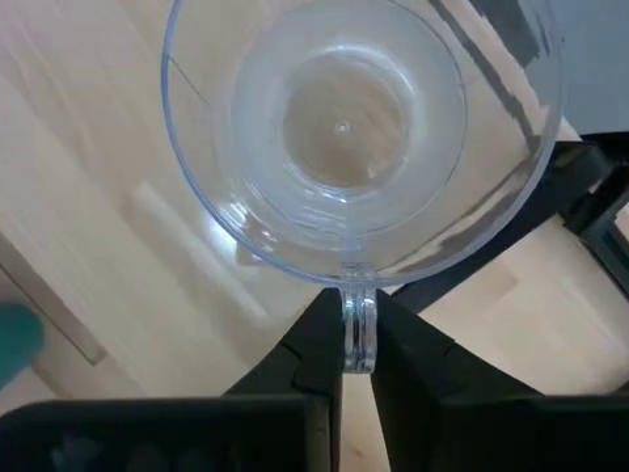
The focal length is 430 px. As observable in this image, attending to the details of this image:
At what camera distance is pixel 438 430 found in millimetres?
62

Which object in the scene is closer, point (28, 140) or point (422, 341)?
point (422, 341)

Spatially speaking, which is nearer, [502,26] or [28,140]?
[502,26]

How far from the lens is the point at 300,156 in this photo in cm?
16.2

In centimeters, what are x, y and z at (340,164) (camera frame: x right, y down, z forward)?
(1.0, -2.7, 16.1)

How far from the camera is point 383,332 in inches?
3.41

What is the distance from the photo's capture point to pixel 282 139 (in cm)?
16.1

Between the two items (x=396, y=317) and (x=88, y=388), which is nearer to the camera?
(x=396, y=317)

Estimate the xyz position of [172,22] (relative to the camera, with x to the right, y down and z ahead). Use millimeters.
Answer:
(-51, -76, 152)

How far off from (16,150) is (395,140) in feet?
0.51

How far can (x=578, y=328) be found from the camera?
1.037 feet

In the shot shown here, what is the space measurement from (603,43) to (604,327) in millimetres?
915

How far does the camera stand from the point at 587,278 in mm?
308

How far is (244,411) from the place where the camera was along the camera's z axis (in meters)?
0.03

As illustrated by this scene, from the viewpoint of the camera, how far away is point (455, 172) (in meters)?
0.15

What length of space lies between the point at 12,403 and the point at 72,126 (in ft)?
1.01

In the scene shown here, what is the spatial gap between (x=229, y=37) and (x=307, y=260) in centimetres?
8.6
